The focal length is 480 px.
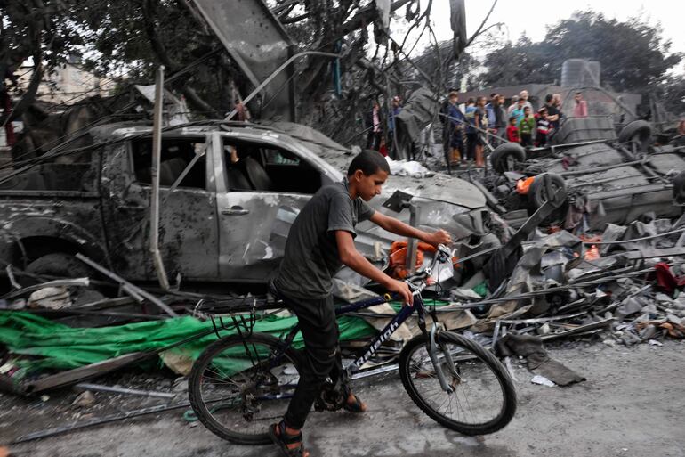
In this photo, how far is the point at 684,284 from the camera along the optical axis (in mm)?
4762

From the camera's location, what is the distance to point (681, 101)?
24.6 meters

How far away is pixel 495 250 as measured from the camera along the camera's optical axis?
492cm

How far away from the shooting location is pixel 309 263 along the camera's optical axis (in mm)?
2625

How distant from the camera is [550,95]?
432 inches

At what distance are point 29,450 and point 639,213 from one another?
7521 millimetres

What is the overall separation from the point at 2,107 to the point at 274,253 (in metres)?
5.90

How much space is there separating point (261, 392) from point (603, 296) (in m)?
3.26

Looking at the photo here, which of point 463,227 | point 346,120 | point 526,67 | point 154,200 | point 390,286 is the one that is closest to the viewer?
point 390,286

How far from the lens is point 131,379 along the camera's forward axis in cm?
392

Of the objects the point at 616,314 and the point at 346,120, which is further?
the point at 346,120

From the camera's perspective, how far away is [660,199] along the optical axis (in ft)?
22.9

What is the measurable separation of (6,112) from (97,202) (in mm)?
4125

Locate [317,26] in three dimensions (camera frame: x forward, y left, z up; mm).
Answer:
(8398, 439, 3499)

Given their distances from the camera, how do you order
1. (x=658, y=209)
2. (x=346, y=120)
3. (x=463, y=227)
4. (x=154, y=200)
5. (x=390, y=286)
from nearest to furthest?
1. (x=390, y=286)
2. (x=154, y=200)
3. (x=463, y=227)
4. (x=658, y=209)
5. (x=346, y=120)

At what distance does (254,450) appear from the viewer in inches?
119

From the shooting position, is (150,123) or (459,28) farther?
(459,28)

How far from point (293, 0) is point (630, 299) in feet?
23.3

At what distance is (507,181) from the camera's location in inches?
300

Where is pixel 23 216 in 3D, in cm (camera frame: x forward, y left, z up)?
(471, 310, 12)

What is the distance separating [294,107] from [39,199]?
421 centimetres

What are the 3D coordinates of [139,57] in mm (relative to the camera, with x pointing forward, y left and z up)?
(9523, 3993, 3356)

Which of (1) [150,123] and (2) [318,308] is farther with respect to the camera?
(1) [150,123]
